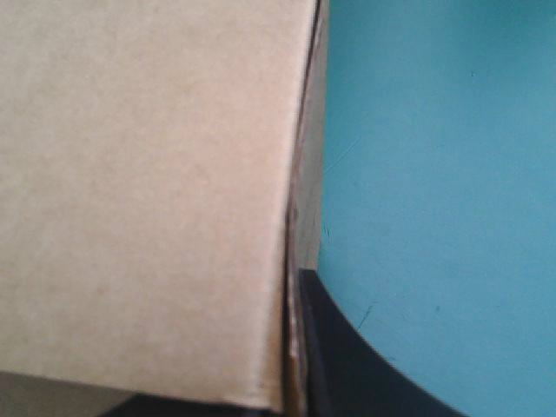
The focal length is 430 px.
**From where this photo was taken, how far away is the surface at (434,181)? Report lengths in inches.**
~10.3 inches

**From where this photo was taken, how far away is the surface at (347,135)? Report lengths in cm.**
~28.6 centimeters

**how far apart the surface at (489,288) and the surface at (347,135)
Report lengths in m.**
~0.124 meters

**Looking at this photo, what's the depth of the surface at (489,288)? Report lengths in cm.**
~23.1 centimeters

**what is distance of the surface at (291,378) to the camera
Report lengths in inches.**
~3.0 inches

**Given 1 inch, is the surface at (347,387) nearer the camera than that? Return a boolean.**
False

